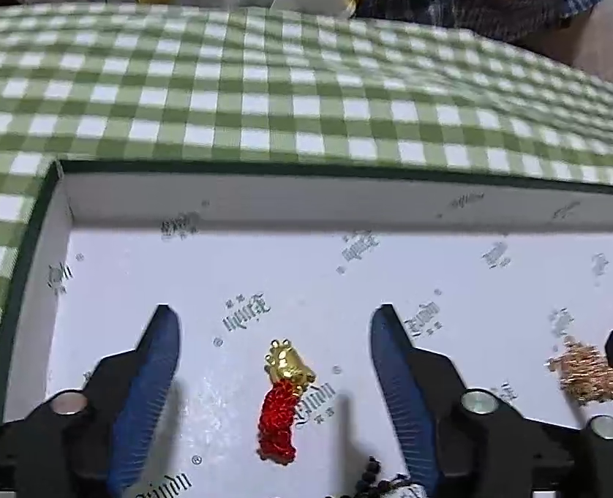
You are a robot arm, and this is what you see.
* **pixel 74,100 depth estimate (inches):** 9
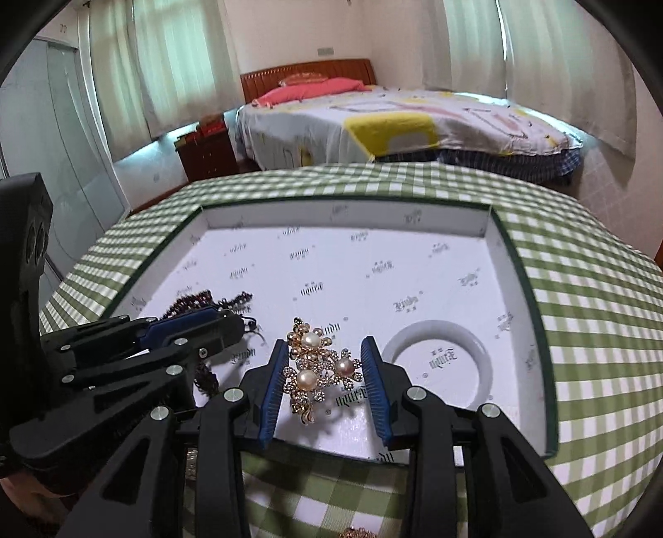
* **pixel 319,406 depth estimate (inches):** 5
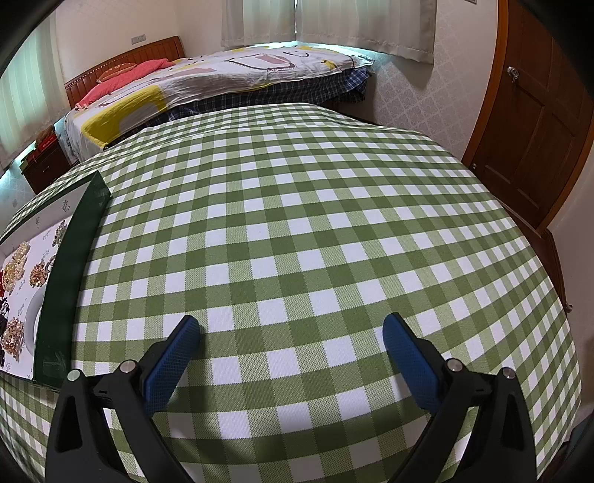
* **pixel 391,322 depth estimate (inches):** 4
